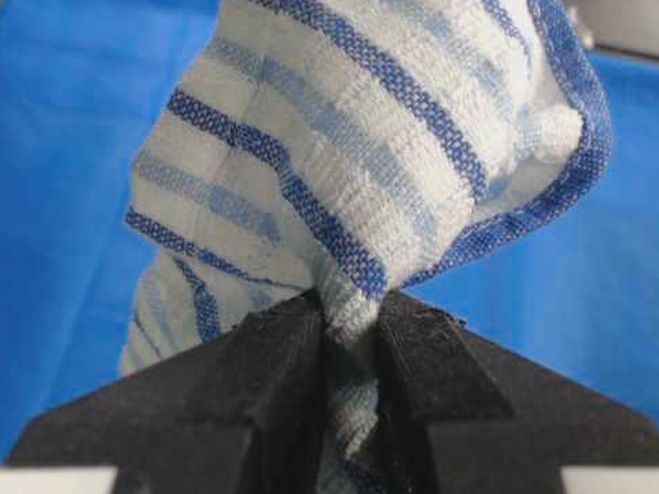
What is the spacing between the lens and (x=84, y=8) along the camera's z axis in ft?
2.655

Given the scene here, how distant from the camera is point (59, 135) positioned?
2.311 ft

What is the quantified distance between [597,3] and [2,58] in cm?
59.2

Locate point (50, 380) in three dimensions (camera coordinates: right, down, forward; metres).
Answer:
(-0.035, 0.017, 0.108)

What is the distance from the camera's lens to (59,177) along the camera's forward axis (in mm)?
674

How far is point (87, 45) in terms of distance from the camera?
0.779 metres

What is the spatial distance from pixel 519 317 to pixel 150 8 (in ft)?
2.471

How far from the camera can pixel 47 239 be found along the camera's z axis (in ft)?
2.081

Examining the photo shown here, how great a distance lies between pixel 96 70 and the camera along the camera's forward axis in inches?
29.86

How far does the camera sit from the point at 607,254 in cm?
68.6

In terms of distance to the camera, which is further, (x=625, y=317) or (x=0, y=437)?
(x=625, y=317)

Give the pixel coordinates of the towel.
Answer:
(372,114)

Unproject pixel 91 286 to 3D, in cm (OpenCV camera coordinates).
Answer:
(-16.6, 2.7, 61.2)

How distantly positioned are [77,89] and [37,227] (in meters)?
0.153

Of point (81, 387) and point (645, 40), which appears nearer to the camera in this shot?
point (81, 387)

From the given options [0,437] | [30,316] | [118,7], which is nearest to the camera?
[0,437]

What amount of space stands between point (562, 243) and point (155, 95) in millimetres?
360

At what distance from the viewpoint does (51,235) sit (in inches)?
25.11
